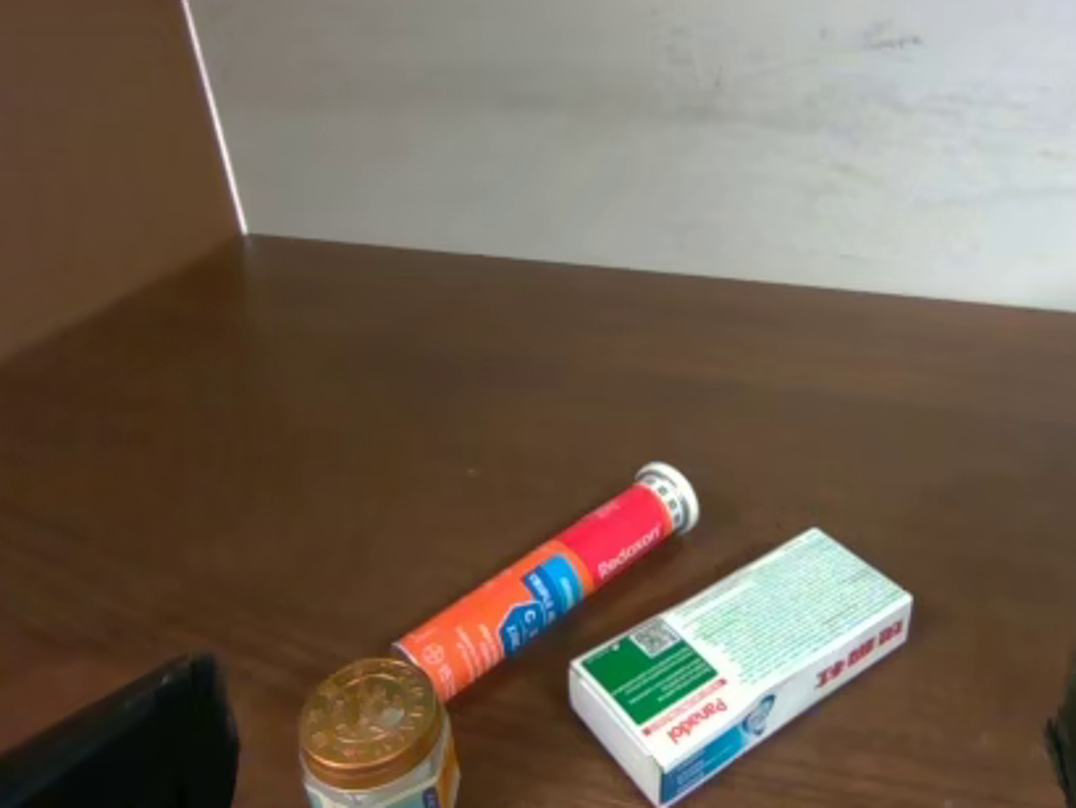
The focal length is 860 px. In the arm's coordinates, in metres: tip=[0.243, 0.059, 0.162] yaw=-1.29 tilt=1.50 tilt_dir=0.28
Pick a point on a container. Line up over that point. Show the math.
Container: at (497, 617)
Spot straight below the gripper: below the image
Gap right in the image ≈ -0.057 m
Gap up in the image ≈ 0.160 m
Image right, in the arm's axes = (cos(yaw), sin(yaw)) = (cos(-1.29), sin(-1.29)) = (0.277, -0.961)
Image up, in the arm's axes = (-sin(yaw), cos(yaw)) = (0.961, 0.277)
Move = gap right · image right + gap up · image up = -0.057 · (0.277, -0.961) + 0.160 · (0.961, 0.277) = (0.138, 0.099) m
New position = tip + move = (0.243, 0.059) + (0.138, 0.099) = (0.381, 0.158) m
Distance to move = √(0.138² + 0.099²) = 0.170 m
Lined up before moving (within 0.02 m)? 0.170 ≥ 0.02, so no
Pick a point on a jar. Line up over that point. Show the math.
Jar: at (379, 759)
Spot straight below the gripper: below the image
Gap right in the image ≈ -0.074 m
Gap up in the image ≈ 0.083 m
Image right, in the arm's axes = (cos(yaw), sin(yaw)) = (cos(-1.29), sin(-1.29)) = (0.277, -0.961)
Image up, in the arm's axes = (-sin(yaw), cos(yaw)) = (0.961, 0.277)
Move = gap right · image right + gap up · image up = -0.074 · (0.277, -0.961) + 0.083 · (0.961, 0.277) = (0.059, 0.094) m
New position = tip + move = (0.243, 0.059) + (0.059, 0.094) = (0.302, 0.153) m
Distance to move = √(0.059² + 0.094²) = 0.111 m
Lined up before moving (within 0.02 m)? 0.111 ≥ 0.02, so no
